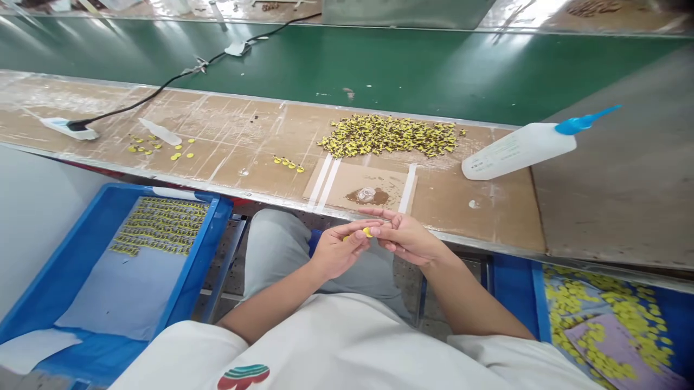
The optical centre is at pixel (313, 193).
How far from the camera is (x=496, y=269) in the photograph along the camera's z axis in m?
0.52

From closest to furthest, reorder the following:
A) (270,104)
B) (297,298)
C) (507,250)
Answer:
(297,298) < (507,250) < (270,104)

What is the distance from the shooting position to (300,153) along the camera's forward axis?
452 mm

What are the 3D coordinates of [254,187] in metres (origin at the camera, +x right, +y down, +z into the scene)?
(-0.148, -0.020, 0.426)

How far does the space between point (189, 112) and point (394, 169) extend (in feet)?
2.16

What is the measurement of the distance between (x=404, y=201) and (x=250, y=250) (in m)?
0.41

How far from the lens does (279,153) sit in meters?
0.46

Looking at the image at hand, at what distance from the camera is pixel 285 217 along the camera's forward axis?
0.45 meters

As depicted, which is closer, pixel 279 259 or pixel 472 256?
pixel 279 259

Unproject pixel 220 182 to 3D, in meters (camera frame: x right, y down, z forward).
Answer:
(-0.242, -0.038, 0.439)

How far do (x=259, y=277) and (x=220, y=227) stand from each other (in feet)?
1.04

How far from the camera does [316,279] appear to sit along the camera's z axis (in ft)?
0.87

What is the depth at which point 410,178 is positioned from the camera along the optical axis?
401 mm

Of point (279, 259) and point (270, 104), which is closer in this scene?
point (279, 259)

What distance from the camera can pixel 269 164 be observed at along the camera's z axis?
44.7cm

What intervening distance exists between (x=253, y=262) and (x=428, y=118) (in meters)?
0.69

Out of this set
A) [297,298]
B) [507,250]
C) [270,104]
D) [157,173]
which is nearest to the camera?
[297,298]

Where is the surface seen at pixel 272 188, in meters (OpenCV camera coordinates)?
(-0.101, -0.016, 0.419)

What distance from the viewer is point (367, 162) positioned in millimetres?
432

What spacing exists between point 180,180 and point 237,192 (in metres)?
0.17

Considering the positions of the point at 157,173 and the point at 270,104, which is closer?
the point at 157,173

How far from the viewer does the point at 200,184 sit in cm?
44.1

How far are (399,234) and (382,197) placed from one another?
0.16 m
